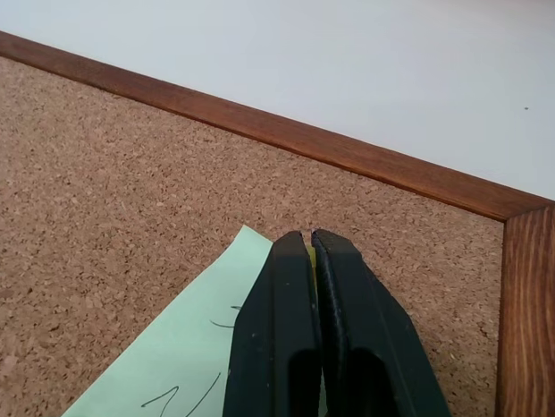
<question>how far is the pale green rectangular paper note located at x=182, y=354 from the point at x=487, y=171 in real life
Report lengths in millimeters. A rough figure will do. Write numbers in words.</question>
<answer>one hundred forty-eight millimetres</answer>
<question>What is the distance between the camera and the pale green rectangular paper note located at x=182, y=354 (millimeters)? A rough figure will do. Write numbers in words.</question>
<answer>ninety millimetres</answer>
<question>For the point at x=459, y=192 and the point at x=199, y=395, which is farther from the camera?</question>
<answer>the point at x=459, y=192</answer>
